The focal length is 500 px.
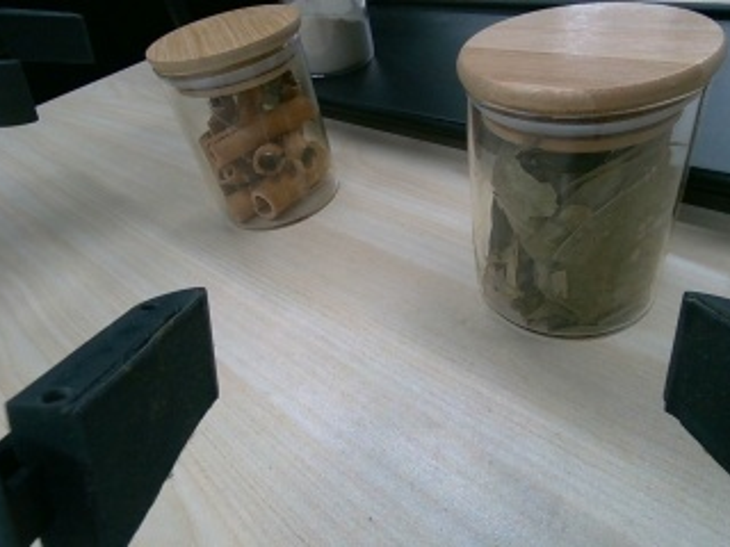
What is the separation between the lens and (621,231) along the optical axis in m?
0.130

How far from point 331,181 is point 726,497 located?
0.197 meters

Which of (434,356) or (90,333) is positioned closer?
(434,356)

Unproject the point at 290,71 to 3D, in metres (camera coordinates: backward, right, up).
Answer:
(-0.208, -0.030, 0.084)

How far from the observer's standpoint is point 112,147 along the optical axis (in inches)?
14.38

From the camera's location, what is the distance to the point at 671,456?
12.4 centimetres

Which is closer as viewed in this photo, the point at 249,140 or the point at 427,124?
the point at 249,140

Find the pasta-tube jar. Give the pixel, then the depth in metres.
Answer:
(249, 119), 0.211 metres

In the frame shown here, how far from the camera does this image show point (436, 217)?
22.4 centimetres

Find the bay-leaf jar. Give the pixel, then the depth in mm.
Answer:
[580, 172], 119 mm

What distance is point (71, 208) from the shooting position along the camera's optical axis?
0.994ft

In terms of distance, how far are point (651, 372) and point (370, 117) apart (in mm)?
221

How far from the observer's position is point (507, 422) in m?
0.141

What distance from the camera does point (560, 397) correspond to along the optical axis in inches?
5.64

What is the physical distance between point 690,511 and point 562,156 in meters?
0.091

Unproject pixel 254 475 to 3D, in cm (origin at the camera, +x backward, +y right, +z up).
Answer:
(-14.5, -3.2, -5.8)

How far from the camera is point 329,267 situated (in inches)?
8.33

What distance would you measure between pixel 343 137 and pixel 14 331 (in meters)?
0.194

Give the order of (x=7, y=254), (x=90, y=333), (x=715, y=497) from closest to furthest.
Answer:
(x=715, y=497) → (x=90, y=333) → (x=7, y=254)
